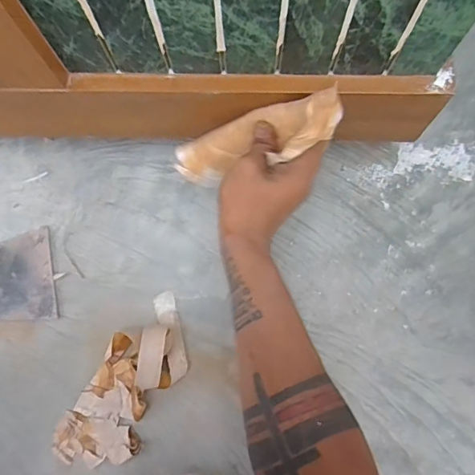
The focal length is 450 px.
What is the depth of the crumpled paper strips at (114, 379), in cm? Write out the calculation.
Edges: (172, 293), (68, 464)
True size ≈ 21.9 cm
Apparent size = √((172 − 68)² + (464 − 293)²) = 200 px
Distance = focal length × true size ÷ apparent size = 450 × 21.9 ÷ 200 = 49.3 cm
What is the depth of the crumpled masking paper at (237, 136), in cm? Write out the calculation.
Edges: (175, 164), (343, 113)
True size ≈ 16.8 cm
Apparent size = √((343 − 175)² + (164 − 113)²) = 176 px
Distance = focal length × true size ÷ apparent size = 450 × 16.8 ÷ 176 = 43.0 cm
